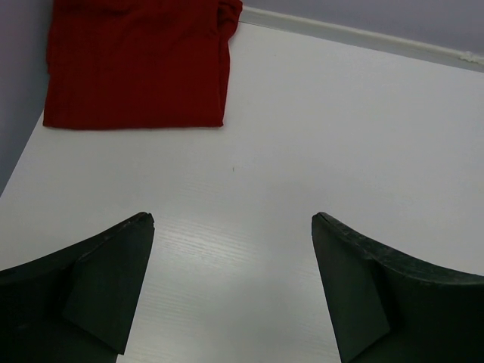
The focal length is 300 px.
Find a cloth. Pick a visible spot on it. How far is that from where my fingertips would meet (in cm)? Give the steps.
Where the fingertips would meet: at (232, 218), depth ≈ 14.9 cm
Cloth: at (133, 63), depth ≈ 40.3 cm
Ahead = object depth - fingertip depth = 40.3 - 14.9 = 25.4 cm
Right of the fingertips ≈ -14.6 cm
Down from the fingertips ≈ -18.3 cm
Distance = sqrt(ahead^2 + right^2 + down^2) = sqrt(25.4^2 + (-14.6)^2 + (-18.3)^2) = 34.5 cm
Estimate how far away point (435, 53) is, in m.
0.457
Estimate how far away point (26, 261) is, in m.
0.348
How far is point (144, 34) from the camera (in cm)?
40.9
